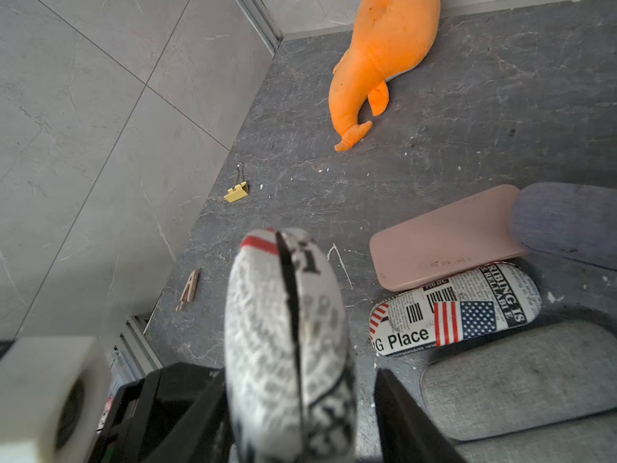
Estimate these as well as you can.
Prompt: Which sits in front relative to the camera, the point at <433, 321> or the point at <552, 240>?
A) the point at <552, 240> B) the point at <433, 321>
Response: A

Prompt: I want to know how far the point at <433, 321> is from the flag-print case at <456, 313>.
A) 2.3 cm B) 4.3 cm C) 1.3 cm D) 7.9 cm
Response: A

Prompt: Report the depth value at the flag-print case at <456, 313>.
A) 12.0 cm B) 25.2 cm C) 17.4 cm
Response: B

Prompt: which one closer to camera, the point at <177, 105> or the point at <451, 303>?
A) the point at <451, 303> B) the point at <177, 105>
Response: A

